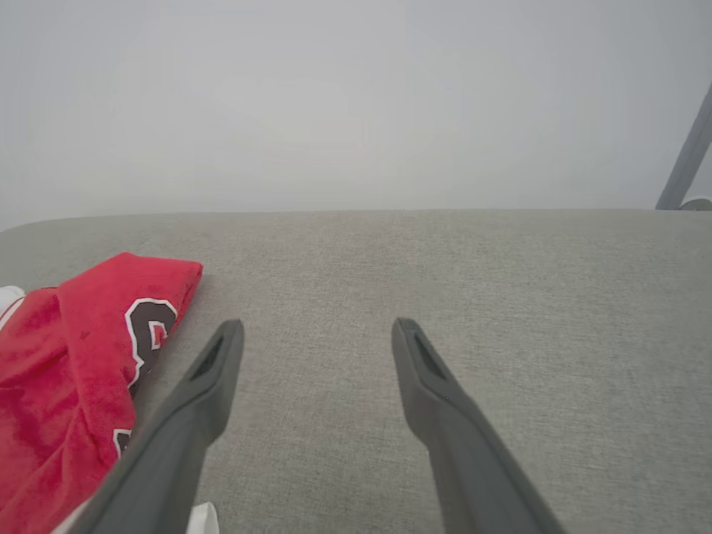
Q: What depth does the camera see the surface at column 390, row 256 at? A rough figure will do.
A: roughly 34 centimeters
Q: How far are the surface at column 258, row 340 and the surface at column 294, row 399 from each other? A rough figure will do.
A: roughly 6 centimeters
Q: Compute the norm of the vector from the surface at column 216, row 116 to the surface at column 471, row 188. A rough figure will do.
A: roughly 39 centimeters
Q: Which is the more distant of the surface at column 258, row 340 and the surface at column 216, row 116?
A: the surface at column 216, row 116
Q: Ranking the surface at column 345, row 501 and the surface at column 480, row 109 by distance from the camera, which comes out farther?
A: the surface at column 480, row 109
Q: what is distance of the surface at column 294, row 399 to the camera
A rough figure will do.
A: roughly 23 centimeters
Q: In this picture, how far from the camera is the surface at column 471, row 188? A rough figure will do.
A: roughly 55 centimeters
